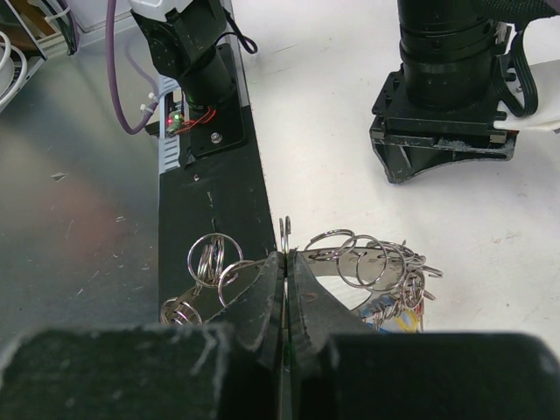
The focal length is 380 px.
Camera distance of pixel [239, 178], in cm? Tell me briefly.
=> 42.9cm, roughly.
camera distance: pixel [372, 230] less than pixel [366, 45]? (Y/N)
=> Y
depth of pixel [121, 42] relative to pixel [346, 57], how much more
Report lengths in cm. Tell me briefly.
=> Pixel [121, 42] is 17.0cm farther back.
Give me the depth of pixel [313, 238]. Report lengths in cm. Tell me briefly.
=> I'd estimate 36.3cm.
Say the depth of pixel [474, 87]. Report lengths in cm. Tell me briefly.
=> I'd say 23.5cm.
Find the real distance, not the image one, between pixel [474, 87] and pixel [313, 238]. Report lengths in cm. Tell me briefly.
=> Looks like 18.9cm.
